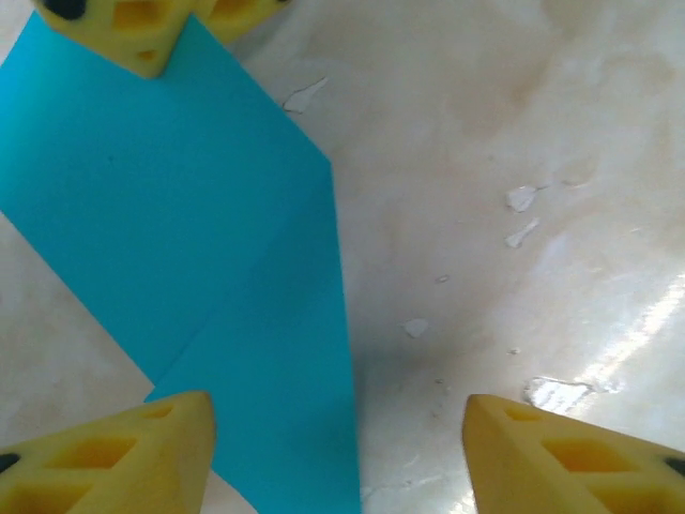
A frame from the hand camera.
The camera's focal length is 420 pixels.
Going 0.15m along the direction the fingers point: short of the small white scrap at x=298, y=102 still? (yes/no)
No.
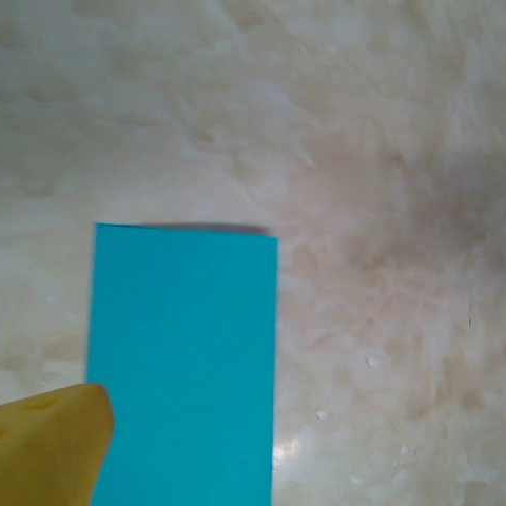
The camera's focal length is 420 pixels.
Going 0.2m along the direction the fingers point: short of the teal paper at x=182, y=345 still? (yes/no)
No.
